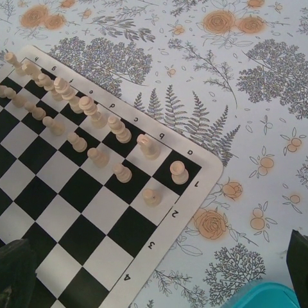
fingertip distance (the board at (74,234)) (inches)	8
